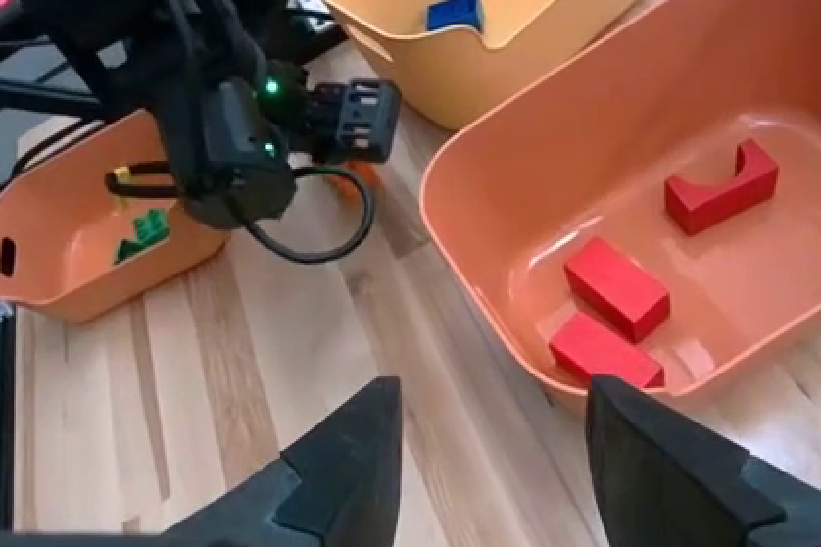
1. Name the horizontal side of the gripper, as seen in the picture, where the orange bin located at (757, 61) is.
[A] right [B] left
[A]
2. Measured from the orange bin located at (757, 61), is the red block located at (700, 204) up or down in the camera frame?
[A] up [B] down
[B]
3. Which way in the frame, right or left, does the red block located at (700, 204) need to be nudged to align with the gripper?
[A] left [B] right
[A]
